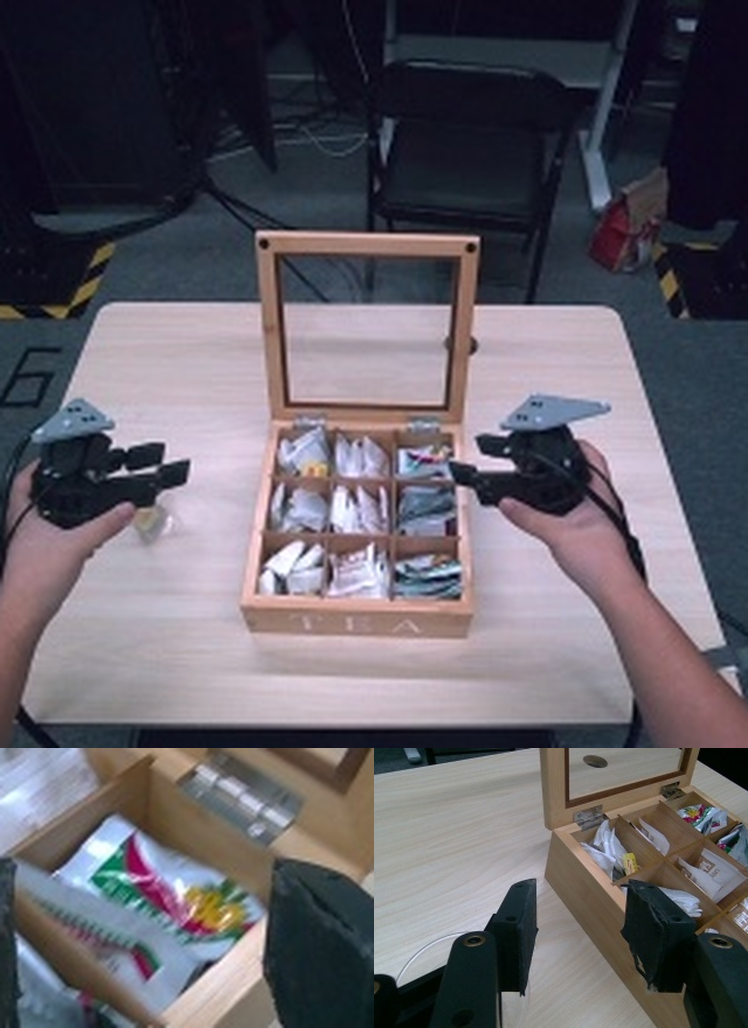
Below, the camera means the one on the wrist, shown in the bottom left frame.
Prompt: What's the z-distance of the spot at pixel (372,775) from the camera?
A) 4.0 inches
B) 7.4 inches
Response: B

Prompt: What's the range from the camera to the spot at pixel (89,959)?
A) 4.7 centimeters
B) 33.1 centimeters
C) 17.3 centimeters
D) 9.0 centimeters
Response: C

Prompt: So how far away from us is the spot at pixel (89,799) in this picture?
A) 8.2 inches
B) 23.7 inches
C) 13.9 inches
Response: A

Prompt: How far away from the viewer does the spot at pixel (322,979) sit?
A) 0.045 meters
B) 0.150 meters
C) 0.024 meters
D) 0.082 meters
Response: D

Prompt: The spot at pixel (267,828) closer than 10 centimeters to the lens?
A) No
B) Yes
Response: A

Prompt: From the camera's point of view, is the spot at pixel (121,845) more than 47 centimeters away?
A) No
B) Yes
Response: A

